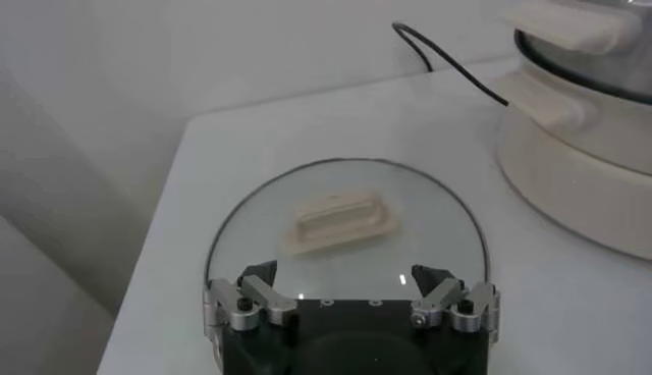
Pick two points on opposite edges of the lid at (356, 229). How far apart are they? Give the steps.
True size ≈ 27.6 cm
Edge pixels: (220, 229), (479, 229)
Size in pixels = 479 - 220 = 259 px
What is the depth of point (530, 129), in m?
0.32
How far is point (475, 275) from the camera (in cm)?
30.0
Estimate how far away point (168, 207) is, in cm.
42.2
